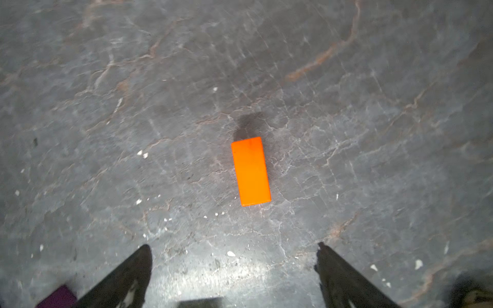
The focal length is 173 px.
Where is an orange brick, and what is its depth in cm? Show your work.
Location: (250, 171)
Endpoints: (236, 174), (266, 169)
Apparent size = √((266 - 236)² + (174 - 169)²) = 30 px
True size ≈ 3.0 cm
Distance = focal length × true size / apparent size = 173 × 3.0 / 30 = 17.3 cm
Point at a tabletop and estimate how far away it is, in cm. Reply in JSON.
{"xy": [107, 107], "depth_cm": 19.9}
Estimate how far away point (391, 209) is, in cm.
19.0
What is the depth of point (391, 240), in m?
0.191
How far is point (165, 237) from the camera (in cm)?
20.3
